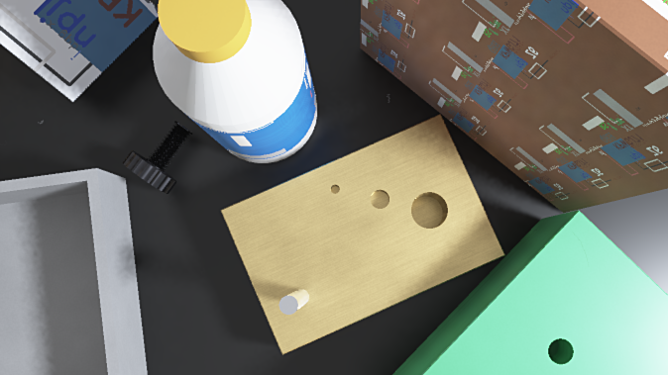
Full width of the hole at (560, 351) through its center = 1.2 cm
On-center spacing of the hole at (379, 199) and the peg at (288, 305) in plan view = 6.4 cm
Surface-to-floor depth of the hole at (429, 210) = 2.1 cm
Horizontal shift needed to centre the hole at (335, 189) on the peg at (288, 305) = 5.8 cm
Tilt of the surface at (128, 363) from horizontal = 90 degrees
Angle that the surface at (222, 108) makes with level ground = 59 degrees
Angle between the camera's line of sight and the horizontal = 83 degrees
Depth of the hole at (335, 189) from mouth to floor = 0.7 cm
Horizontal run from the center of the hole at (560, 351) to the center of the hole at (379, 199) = 11.0 cm
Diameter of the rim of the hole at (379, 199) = 1.0 cm
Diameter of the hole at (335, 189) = 0.5 cm
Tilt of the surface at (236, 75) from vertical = 31 degrees
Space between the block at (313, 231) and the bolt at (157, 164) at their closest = 3.2 cm
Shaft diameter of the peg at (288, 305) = 0.8 cm
